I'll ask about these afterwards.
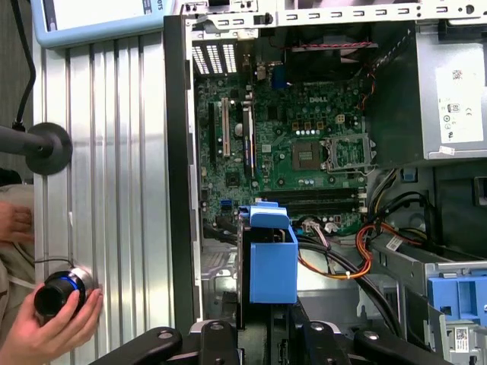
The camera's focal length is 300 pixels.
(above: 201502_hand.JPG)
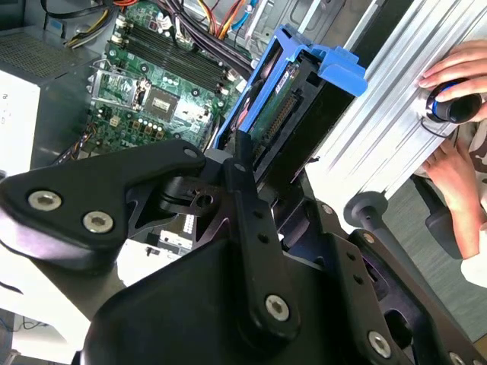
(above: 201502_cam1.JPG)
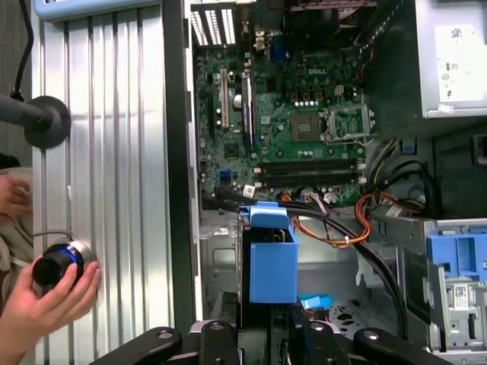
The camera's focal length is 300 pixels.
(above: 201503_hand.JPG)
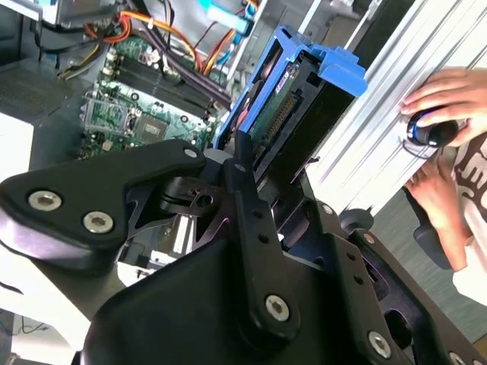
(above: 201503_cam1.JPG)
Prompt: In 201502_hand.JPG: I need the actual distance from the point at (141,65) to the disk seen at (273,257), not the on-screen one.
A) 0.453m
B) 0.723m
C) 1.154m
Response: A) 0.453m

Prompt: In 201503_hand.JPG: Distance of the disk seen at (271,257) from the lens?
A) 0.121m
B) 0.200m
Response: A) 0.121m

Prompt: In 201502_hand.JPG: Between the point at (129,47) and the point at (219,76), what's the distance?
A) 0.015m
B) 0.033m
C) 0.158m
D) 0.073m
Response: C) 0.158m

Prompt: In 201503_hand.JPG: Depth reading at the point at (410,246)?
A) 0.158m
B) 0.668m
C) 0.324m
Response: C) 0.324m

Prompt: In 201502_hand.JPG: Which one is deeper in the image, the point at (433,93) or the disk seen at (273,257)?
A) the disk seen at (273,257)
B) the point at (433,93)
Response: B) the point at (433,93)

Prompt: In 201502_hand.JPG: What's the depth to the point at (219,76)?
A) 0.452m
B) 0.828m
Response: A) 0.452m

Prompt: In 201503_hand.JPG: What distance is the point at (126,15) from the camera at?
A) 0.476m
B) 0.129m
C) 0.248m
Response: A) 0.476m

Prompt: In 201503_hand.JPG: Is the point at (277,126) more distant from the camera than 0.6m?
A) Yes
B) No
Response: B) No

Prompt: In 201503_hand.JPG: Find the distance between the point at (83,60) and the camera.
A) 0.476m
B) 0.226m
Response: A) 0.476m

